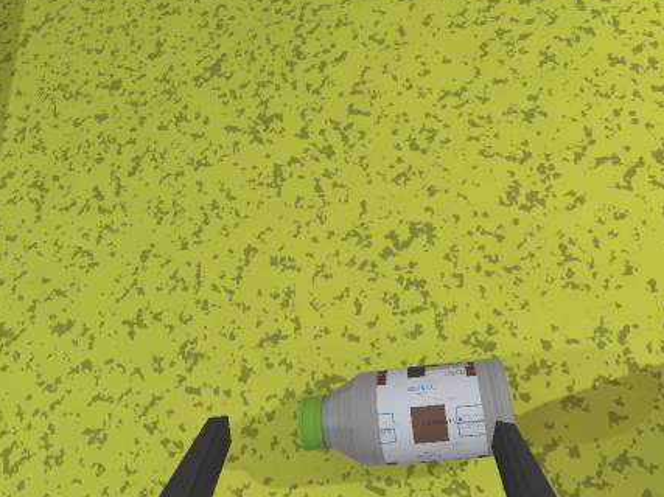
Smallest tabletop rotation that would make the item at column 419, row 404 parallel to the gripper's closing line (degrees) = 6
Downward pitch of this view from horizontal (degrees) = 67
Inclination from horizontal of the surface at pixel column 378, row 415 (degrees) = 2
